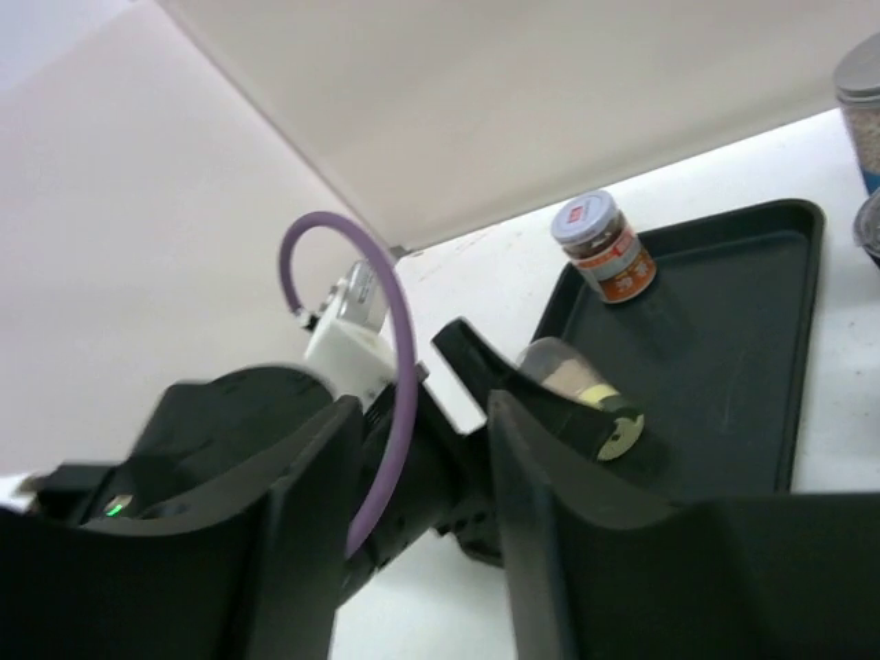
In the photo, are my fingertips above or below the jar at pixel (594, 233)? The fingertips appear below the jar at pixel (594, 233) in the photo.
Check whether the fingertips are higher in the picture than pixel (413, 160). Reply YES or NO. NO.
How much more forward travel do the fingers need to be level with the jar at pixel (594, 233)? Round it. 0.29 m in the pointing direction.
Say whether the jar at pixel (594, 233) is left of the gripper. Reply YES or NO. NO
